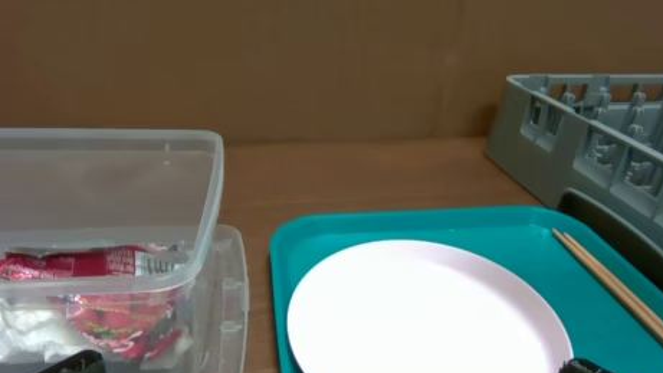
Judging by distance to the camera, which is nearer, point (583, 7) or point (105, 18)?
point (105, 18)

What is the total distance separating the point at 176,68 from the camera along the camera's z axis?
21.83 inches

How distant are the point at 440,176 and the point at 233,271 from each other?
293 mm

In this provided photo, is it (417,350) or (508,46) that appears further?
(508,46)

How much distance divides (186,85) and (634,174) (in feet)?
1.59

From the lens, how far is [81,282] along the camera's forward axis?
0.21 meters

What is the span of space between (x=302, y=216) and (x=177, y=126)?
0.755 feet

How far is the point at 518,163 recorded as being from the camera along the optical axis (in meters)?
0.56

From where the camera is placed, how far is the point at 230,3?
0.53 metres

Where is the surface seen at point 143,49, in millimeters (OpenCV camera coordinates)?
(-214, -155, 539)

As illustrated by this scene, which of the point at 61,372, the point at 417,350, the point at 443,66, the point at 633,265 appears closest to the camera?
the point at 61,372

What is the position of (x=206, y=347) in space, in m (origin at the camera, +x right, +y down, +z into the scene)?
(-0.082, 0.106, 0.303)

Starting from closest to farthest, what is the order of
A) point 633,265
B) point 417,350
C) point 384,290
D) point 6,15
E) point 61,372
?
point 61,372 < point 417,350 < point 384,290 < point 633,265 < point 6,15

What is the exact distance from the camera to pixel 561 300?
365 millimetres

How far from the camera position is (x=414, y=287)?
36.1 cm

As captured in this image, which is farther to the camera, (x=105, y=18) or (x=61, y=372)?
(x=105, y=18)

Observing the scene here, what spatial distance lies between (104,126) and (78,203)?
0.732 feet

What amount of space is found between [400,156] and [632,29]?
1.252 ft

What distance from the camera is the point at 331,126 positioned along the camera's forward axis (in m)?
0.63

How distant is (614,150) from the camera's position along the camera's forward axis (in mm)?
436

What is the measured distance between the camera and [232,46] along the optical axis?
1.822 feet

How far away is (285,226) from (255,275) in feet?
0.19

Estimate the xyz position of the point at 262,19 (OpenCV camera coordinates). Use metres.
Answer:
(-0.079, -0.191, 0.548)
